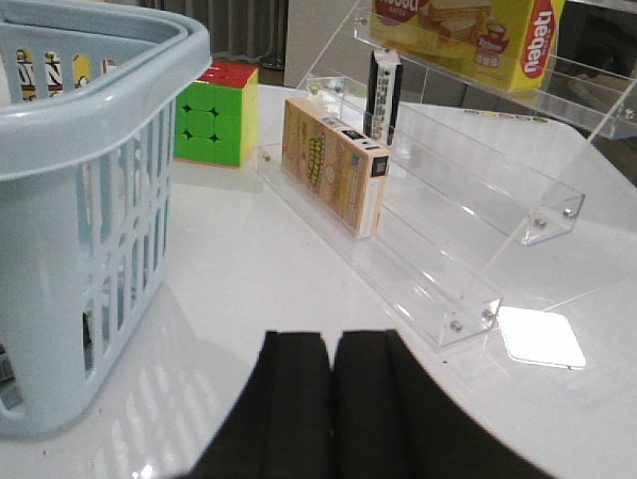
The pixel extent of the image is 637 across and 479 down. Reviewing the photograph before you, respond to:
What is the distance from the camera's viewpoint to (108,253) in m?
0.268

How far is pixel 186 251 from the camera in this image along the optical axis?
44.2 centimetres

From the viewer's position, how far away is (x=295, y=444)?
0.079 m

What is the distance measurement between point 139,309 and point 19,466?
0.345 ft

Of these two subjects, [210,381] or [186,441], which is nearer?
[186,441]

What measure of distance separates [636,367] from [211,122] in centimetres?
44.6

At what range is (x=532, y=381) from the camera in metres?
0.354

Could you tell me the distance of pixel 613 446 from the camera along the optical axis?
12.43 inches

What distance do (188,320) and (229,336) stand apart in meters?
0.033

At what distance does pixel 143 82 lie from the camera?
0.220 m

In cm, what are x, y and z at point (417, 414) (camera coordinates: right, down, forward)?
(1.5, 2.7, 8.3)

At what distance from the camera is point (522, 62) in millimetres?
405

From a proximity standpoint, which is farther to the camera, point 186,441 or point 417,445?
point 186,441

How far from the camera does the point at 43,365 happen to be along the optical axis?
24.8cm

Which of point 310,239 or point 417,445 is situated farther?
point 310,239

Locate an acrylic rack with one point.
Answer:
(464, 198)

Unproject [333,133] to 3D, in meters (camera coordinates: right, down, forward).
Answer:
(0.014, -0.096, 0.473)

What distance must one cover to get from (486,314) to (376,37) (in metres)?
0.308
